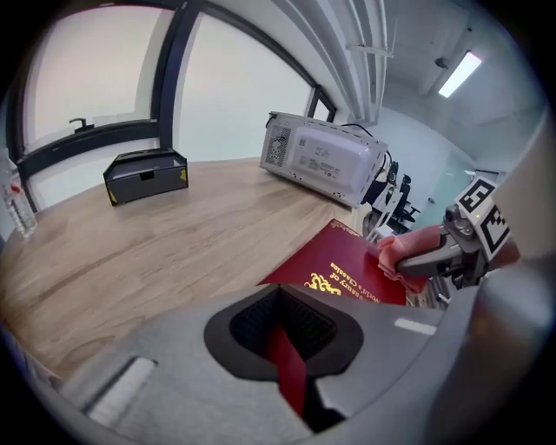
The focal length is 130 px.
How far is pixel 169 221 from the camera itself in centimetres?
20.5

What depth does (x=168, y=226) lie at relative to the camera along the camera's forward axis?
0.195m

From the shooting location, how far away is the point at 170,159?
0.304 meters

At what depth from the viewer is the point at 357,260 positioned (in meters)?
0.171

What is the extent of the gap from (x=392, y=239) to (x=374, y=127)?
12.625 feet

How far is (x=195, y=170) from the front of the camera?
1.416 ft

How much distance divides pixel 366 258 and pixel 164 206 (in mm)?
396

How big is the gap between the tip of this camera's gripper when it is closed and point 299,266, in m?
0.034

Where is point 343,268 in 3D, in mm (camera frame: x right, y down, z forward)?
(86, 62, 152)

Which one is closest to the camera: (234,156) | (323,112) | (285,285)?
(285,285)

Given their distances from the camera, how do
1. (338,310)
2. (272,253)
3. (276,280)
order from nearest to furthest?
(338,310), (276,280), (272,253)

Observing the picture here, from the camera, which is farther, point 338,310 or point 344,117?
point 344,117

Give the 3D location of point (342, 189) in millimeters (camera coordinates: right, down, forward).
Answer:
(228, -106, 420)

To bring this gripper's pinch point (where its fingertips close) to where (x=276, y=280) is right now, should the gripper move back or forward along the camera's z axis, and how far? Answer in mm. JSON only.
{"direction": "forward", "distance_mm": 19}

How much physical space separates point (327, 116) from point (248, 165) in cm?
244.8

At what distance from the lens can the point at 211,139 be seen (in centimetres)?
85.2

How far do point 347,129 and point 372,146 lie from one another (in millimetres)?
96

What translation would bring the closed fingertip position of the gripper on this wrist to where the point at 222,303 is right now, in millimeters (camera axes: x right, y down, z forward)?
(-41, -3, -41)

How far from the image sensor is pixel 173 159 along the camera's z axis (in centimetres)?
30.8

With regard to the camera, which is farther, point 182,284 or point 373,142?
point 373,142

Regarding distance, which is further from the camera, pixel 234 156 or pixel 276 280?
pixel 234 156

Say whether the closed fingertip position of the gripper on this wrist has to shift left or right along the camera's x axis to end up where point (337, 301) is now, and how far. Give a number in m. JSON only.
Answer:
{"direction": "right", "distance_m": 0.029}

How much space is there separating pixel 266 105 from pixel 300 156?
1.097 m

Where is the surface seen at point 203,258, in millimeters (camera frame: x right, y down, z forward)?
(-104, 54, 169)

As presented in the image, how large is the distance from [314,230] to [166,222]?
306 mm

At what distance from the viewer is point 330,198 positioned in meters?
0.493

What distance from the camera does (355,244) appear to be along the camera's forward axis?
19.9 centimetres
